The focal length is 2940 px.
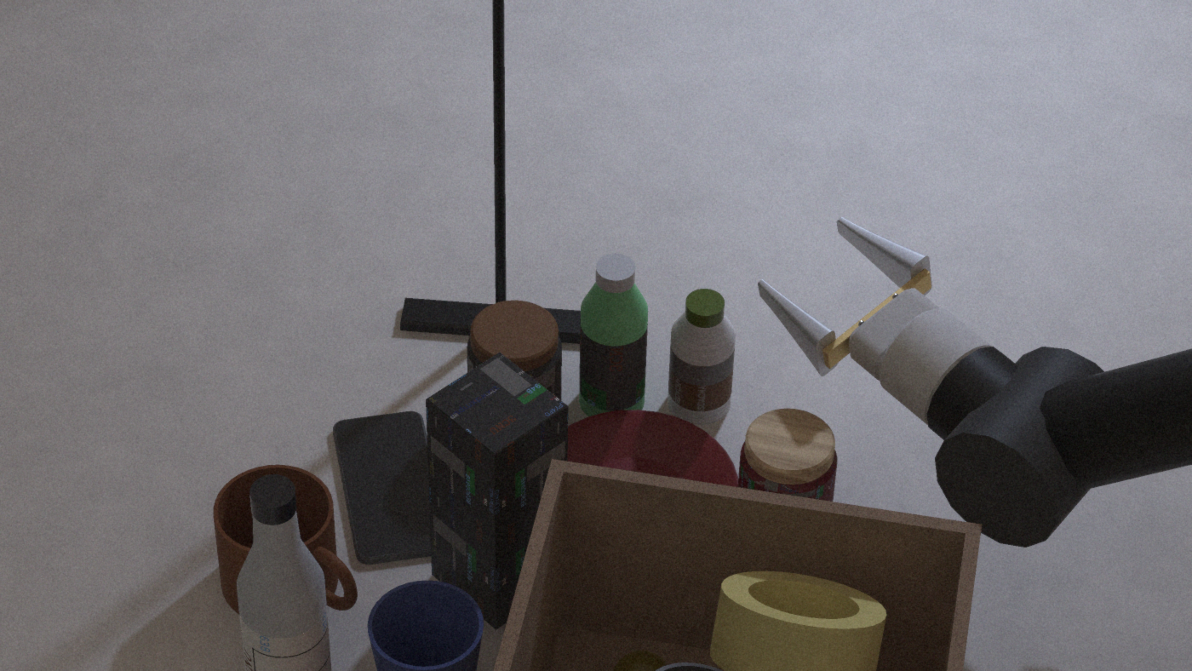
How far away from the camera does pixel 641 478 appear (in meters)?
2.035

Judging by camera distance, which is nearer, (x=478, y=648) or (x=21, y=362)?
(x=478, y=648)

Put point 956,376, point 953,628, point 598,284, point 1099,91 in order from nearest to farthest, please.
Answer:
1. point 953,628
2. point 956,376
3. point 598,284
4. point 1099,91

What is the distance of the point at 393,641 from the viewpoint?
206.6 centimetres

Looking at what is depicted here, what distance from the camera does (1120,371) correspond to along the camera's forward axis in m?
2.009

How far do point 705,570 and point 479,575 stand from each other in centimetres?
16.9

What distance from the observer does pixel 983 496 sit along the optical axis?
6.751 feet

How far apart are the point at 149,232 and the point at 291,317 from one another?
159 millimetres

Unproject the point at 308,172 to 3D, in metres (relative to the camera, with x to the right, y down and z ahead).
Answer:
(-0.245, -0.139, 2.509)

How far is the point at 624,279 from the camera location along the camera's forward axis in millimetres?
2212

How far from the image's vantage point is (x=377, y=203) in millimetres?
2483

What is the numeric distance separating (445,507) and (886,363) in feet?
1.095

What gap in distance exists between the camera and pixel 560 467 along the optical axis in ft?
6.698

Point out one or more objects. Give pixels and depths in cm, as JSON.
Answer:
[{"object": "box", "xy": [489, 477], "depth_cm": 204.4}, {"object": "bottle", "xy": [613, 340], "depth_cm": 224.0}]

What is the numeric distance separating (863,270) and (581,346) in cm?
29.2

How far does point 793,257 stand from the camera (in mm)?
2444

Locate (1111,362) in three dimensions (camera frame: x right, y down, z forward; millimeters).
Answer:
(414, 22, 2363)

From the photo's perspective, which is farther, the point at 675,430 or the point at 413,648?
the point at 675,430
